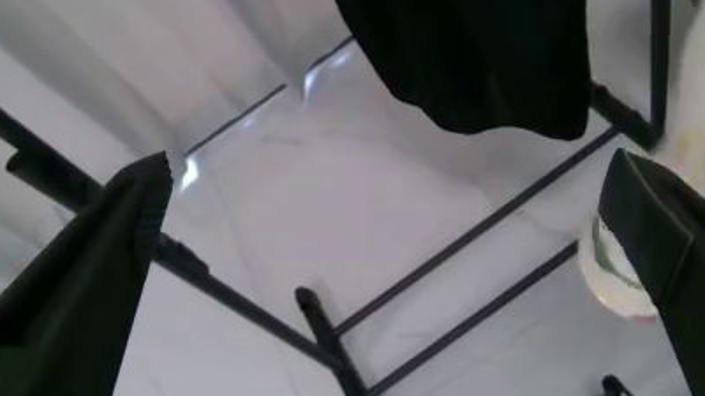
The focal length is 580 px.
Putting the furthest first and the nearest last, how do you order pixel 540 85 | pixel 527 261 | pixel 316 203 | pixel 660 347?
1. pixel 316 203
2. pixel 527 261
3. pixel 660 347
4. pixel 540 85

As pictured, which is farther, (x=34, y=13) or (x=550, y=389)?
(x=34, y=13)

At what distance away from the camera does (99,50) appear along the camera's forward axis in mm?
1294

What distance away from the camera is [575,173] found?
1.126m

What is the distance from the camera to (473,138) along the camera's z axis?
126.7cm

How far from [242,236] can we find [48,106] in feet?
1.758

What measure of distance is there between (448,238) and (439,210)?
7.2 cm

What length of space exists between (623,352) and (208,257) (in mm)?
908

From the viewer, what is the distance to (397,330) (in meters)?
1.102

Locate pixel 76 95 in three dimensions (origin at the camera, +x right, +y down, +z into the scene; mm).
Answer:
(-627, -233, 1287)

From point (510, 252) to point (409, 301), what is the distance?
21.4 centimetres

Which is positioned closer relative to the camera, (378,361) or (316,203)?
(378,361)

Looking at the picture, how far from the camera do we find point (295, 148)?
1458mm

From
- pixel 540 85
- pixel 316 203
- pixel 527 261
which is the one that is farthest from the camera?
pixel 316 203

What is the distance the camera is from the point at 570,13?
0.608 metres

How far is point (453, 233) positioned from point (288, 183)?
0.448 meters

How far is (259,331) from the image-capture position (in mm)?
1219

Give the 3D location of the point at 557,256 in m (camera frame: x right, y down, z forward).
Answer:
(0.375, 0.106, 1.052)

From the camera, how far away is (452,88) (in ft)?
2.433

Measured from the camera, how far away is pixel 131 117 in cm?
141.0

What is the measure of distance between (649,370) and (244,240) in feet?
2.874

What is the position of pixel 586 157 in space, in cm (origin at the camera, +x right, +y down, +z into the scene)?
(46.1, -8.0, 113.4)
